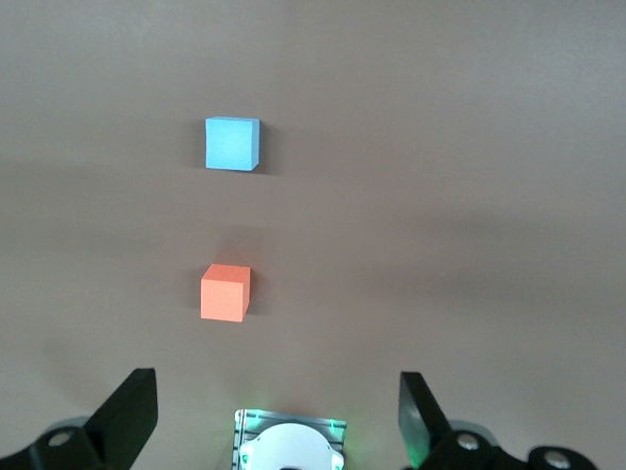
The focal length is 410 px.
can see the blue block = yes
